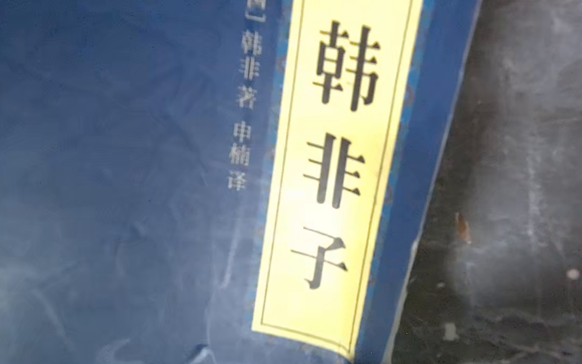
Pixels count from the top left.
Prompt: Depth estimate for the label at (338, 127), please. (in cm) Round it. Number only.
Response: 8

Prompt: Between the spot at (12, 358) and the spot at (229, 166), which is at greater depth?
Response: spot at (12, 358)

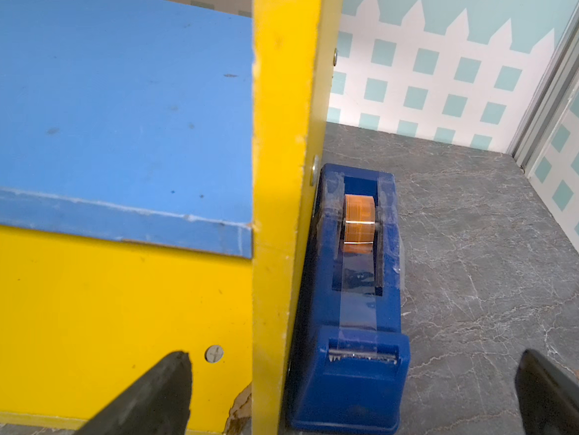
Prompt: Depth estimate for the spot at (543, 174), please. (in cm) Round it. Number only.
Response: 42

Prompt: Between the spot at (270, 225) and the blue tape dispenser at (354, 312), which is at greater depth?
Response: blue tape dispenser at (354, 312)

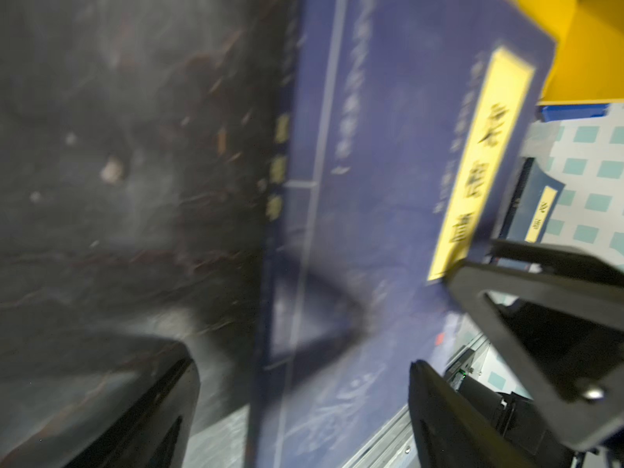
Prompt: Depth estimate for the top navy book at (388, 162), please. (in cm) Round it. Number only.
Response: 8

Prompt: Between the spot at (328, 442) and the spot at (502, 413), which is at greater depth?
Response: spot at (502, 413)

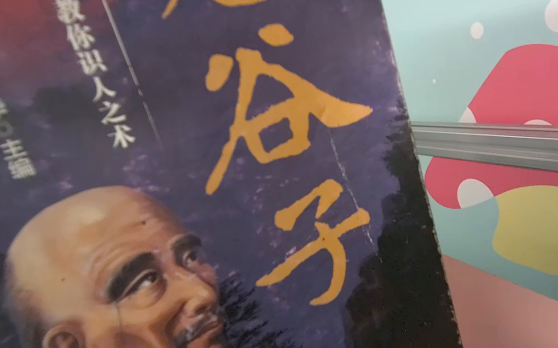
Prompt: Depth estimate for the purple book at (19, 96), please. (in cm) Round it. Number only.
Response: 9

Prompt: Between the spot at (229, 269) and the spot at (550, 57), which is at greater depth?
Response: spot at (550, 57)

